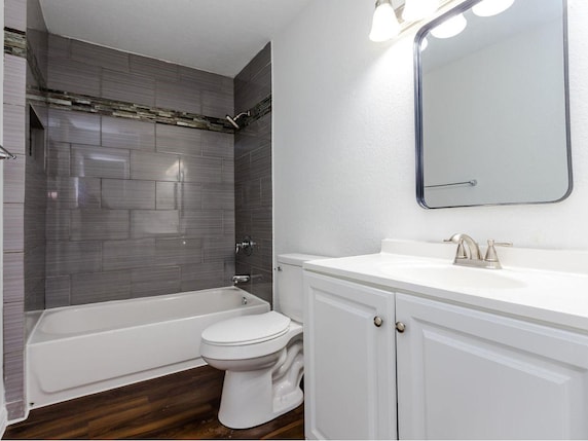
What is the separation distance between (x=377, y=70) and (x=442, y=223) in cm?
84

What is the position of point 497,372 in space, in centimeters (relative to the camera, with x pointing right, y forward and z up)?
(44, 66, -33)

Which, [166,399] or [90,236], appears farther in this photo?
[90,236]

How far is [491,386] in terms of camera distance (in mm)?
669

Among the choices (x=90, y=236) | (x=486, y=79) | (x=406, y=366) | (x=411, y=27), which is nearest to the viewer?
(x=406, y=366)

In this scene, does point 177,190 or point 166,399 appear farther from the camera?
point 177,190

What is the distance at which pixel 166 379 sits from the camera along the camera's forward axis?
200cm

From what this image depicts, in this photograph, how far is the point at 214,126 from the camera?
3015 mm

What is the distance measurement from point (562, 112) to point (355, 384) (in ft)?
3.57

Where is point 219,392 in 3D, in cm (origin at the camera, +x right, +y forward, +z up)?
(-44, 185, -102)

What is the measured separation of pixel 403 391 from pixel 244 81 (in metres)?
2.86

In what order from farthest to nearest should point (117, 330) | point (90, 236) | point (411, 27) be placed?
point (90, 236) → point (117, 330) → point (411, 27)

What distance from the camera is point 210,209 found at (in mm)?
2994

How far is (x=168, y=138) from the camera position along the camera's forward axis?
2796 mm

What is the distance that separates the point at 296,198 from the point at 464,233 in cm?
122

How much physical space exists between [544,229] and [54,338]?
7.98ft

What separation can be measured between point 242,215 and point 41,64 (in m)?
1.80

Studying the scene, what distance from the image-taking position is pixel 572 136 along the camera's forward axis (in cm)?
94

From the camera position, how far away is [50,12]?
2.15 m

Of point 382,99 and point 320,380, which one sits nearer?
point 320,380

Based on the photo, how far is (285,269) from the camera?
201 centimetres

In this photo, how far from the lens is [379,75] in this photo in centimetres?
155

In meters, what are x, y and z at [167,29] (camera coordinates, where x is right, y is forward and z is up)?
(-0.94, 2.32, 1.42)
